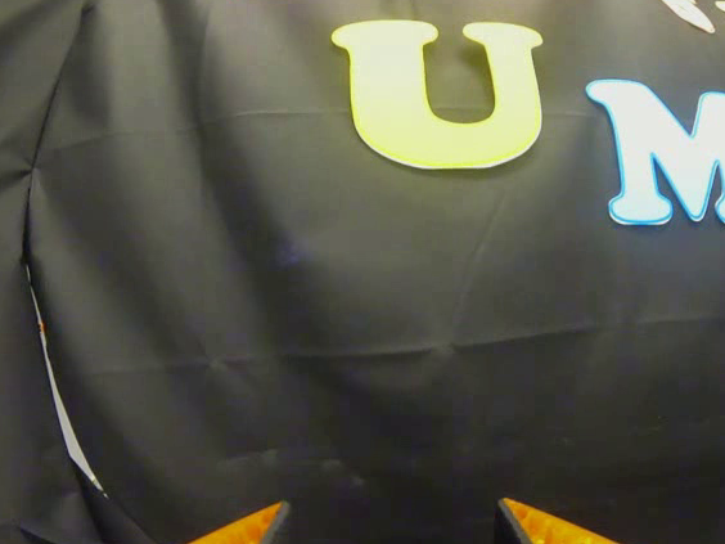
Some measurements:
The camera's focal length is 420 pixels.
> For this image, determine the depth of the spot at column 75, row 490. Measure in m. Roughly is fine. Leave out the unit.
0.42
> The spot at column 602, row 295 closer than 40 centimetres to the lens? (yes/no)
No
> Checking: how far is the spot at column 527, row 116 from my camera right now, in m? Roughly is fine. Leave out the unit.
0.58
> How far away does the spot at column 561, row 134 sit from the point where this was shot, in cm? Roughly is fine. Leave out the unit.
58
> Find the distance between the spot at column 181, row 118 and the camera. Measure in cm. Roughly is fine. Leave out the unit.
54
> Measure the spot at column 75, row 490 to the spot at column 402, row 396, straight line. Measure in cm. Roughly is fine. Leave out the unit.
53
